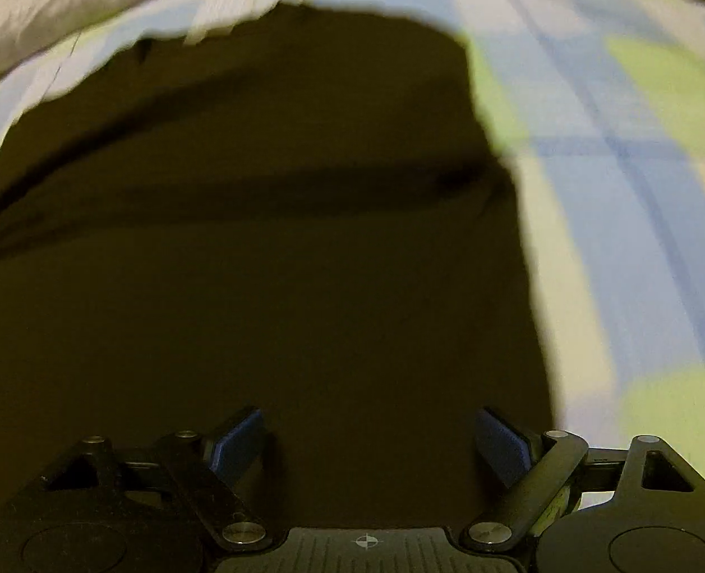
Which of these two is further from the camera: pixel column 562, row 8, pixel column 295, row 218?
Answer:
Pixel column 562, row 8.
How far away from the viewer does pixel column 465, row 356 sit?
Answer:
17.8 cm.
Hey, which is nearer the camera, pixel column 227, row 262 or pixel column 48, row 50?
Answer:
Pixel column 227, row 262.
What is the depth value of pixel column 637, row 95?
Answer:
27.0 cm.
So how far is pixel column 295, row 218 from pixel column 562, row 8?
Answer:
39.3 cm.
